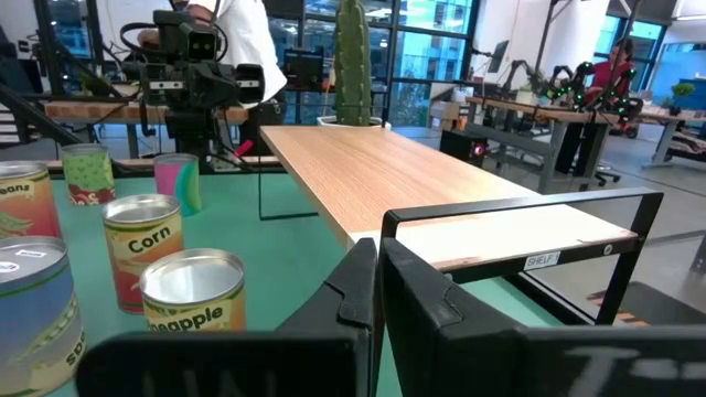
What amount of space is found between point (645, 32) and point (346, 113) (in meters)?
5.770

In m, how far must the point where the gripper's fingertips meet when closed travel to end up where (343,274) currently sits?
0.031

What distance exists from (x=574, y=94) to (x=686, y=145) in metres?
2.244

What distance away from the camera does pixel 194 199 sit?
60.4 centimetres

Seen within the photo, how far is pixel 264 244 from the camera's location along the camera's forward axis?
53.5cm

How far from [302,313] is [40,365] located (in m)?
0.303

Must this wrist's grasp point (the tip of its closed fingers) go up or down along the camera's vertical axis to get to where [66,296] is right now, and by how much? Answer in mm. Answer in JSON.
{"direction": "down", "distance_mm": 55}

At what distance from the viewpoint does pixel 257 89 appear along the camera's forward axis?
23.76 inches

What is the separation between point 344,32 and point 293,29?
3788mm

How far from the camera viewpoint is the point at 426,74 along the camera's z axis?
4909mm

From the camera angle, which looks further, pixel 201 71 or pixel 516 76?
pixel 516 76

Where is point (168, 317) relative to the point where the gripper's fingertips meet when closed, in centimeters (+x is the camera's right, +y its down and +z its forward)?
(-12.4, 5.6, 11.3)

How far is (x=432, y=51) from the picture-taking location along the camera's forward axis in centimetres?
482.2

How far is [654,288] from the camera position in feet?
6.325

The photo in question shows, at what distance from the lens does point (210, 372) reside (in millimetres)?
37

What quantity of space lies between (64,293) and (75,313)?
2.5cm

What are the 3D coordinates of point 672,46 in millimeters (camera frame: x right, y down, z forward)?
(4044, -1885, 4485)

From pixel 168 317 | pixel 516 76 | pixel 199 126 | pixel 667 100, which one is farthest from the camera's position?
pixel 667 100

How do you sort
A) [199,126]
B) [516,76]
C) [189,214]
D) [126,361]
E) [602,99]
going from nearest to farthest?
[126,361] < [189,214] < [199,126] < [602,99] < [516,76]

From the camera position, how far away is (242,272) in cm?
24.2

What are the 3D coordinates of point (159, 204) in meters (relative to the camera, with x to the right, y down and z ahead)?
(-0.188, 0.008, 0.353)

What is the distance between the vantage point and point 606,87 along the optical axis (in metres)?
3.320

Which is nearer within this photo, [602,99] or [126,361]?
[126,361]

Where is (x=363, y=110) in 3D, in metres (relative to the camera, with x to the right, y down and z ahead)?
(0.023, -0.155, 0.652)

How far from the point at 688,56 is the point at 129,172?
20.114ft

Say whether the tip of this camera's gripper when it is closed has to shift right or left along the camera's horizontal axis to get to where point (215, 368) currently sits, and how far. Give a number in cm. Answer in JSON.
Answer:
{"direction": "left", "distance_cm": 2.5}

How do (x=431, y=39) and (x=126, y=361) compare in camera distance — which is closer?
(x=126, y=361)
